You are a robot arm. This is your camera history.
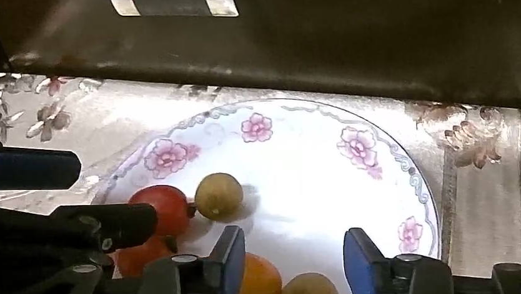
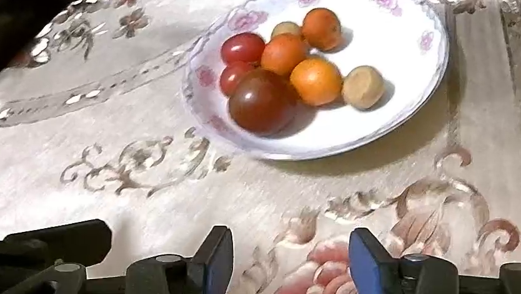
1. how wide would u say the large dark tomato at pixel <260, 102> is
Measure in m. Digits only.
0.040
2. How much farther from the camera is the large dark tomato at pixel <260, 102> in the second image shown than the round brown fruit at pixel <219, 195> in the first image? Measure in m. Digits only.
0.042
